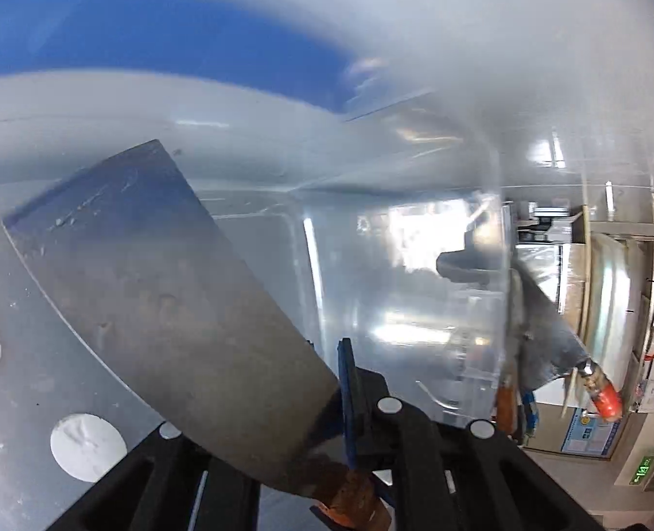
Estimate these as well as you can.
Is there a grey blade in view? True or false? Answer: True.
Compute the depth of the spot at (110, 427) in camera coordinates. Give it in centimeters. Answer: 14.1 centimeters.
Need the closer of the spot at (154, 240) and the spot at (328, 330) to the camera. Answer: The spot at (154, 240).
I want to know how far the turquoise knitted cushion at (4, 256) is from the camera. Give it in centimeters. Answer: No turquoise knitted cushion visible.
